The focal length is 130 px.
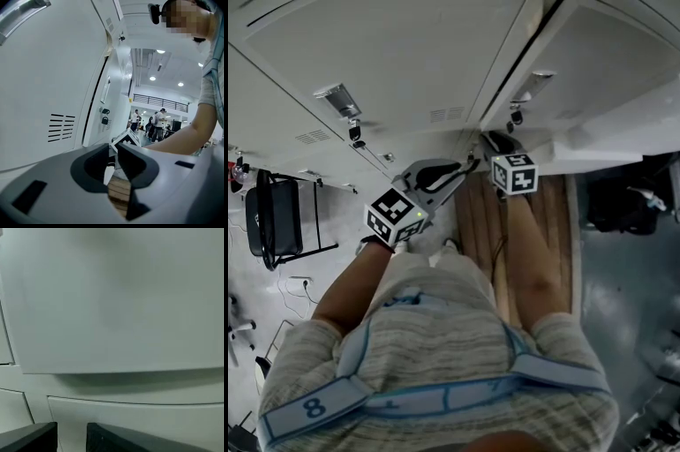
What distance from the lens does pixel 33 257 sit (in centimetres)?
5.7

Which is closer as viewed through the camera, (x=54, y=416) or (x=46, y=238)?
(x=46, y=238)

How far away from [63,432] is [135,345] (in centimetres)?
11.8

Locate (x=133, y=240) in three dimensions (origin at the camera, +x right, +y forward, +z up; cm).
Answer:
(1.2, 5.5, 4.4)

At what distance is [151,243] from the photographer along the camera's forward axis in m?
0.055

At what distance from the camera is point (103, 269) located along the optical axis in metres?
0.058

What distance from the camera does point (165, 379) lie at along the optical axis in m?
0.087

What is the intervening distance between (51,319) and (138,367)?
52mm

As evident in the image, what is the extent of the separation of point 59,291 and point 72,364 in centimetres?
3.9

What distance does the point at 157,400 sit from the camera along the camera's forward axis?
91 mm

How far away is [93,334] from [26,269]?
0.052m

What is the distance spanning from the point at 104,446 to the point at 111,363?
0.061 m

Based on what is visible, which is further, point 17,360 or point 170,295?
point 17,360

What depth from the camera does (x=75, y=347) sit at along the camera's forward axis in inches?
2.65

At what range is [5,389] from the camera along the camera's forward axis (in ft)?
0.368

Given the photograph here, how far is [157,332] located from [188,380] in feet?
0.152

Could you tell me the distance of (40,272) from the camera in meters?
0.059

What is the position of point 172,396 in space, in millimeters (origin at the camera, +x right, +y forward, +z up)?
(44, 89, -37)

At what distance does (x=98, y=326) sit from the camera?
64 mm

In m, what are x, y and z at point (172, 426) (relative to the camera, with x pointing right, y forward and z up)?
(0.050, 0.091, -0.064)
